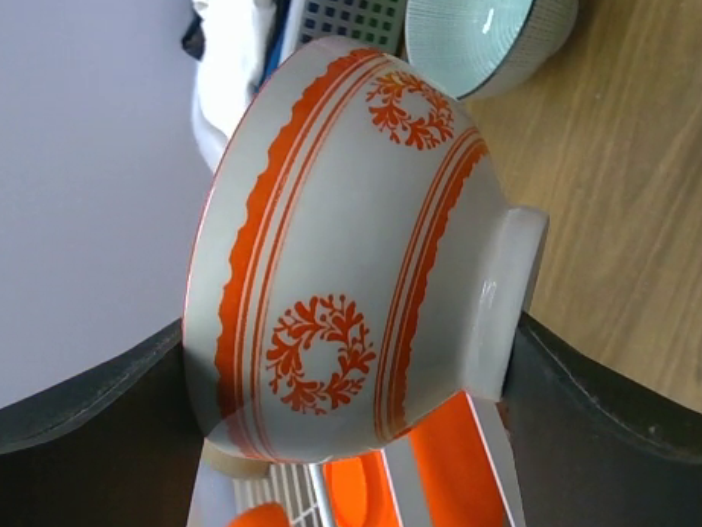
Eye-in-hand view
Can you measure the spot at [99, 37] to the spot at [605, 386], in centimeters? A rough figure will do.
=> 62 cm
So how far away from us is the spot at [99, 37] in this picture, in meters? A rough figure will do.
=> 0.59 m
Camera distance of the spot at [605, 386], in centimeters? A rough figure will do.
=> 9 cm
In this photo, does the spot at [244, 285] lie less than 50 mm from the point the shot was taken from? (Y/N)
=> N
